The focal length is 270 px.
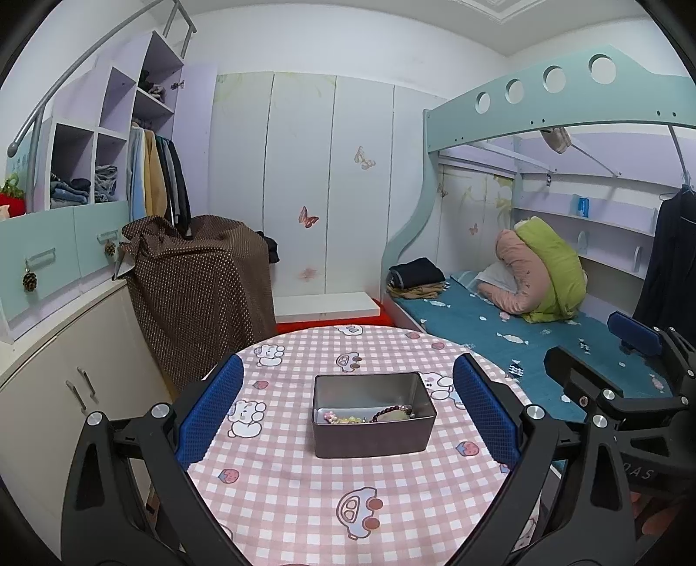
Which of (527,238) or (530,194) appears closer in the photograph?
(527,238)

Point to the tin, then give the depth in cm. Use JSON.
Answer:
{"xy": [373, 440], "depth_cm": 26.8}

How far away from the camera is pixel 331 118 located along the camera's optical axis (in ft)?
4.69

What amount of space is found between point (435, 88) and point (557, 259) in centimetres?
141.5

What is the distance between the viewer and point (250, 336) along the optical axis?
2.948ft

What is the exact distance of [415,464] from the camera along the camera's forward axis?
0.27 metres

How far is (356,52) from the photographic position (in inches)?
51.53

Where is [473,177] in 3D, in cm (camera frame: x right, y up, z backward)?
(92.1, 75.9, -172.2)

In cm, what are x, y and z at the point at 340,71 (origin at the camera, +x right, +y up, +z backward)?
(-5.0, 134.9, -134.0)

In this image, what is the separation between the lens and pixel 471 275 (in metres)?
1.78

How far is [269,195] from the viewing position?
1.49m

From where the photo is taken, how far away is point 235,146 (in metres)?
1.35

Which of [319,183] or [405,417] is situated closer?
[405,417]

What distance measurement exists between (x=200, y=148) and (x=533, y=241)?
6.646 ft

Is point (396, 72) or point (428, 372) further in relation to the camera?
point (396, 72)

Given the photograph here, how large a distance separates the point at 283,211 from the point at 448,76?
1.60 m

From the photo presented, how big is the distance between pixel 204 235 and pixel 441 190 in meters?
1.52

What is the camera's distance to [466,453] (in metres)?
0.27
